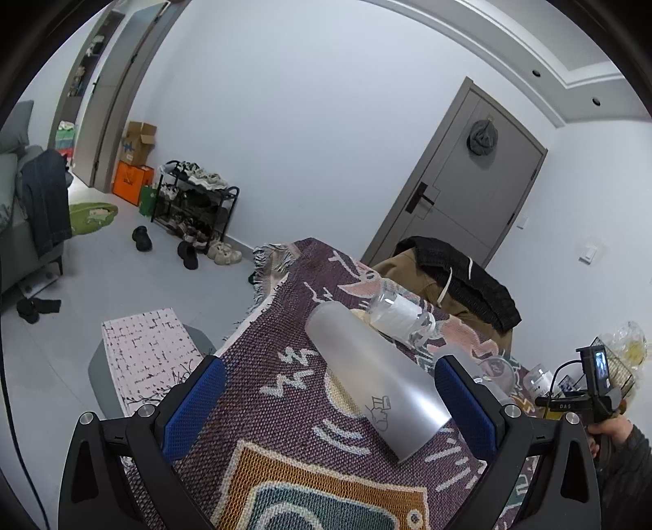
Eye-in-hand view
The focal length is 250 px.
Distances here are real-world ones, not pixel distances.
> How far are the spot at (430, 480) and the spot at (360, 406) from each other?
around 116mm
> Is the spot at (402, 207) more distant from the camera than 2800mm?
no
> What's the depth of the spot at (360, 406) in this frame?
around 213mm
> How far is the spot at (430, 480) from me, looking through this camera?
around 179mm
